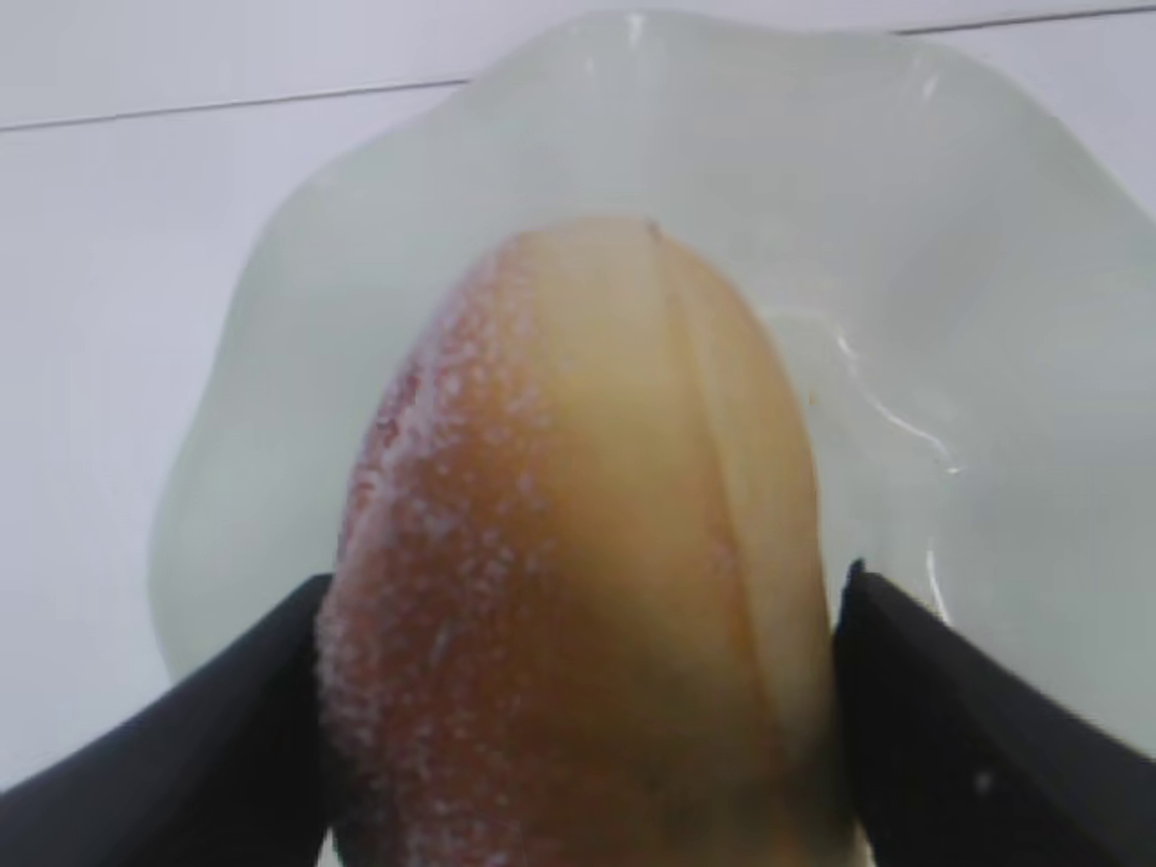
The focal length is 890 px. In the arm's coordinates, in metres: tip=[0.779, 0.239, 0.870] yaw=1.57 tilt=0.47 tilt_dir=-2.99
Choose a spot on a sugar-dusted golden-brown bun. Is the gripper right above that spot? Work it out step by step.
Sugar-dusted golden-brown bun: pixel (587, 559)
Where the gripper would land: (596, 637)
Offset right in the picture ~ 0.001 m
Offset up in the picture ~ 0.013 m
Picture right, in the arm's axes = (cos(yaw), sin(yaw)) = (cos(1.57), sin(1.57)) = (0.001, 1.000)
Picture up, in the arm's axes = (-sin(yaw), cos(yaw)) = (-1.000, 0.001)
Move = offset right * picture right + offset up * picture up = 0.001 * (0.001, 1.000) + 0.013 * (-1.000, 0.001) = (-0.013, 0.001) m
New position = tip + move = (0.779, 0.239) + (-0.013, 0.001) = (0.766, 0.240) m
Length of the move = sqrt((-0.013)**2 + 0.001**2) = 0.013 m
Lined up (within 0.02 m)? 0.013 < 0.02, so yes
